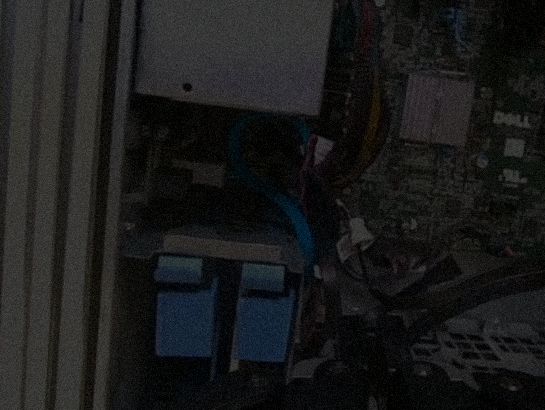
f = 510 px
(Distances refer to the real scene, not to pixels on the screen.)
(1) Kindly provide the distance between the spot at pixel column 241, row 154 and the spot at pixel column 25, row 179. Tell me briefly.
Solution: That's roughly 17 cm.
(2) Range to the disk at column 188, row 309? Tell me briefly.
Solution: 20 cm, roughly.
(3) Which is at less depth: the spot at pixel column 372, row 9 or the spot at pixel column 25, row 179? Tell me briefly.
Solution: I'd say the spot at pixel column 372, row 9.
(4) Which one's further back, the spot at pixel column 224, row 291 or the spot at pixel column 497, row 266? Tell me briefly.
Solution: The spot at pixel column 497, row 266.
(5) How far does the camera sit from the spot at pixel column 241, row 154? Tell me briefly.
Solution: 25 cm.
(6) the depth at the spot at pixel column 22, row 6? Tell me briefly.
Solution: Depth: 33 cm.
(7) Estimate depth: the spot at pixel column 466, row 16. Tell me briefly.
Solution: About 30 cm.
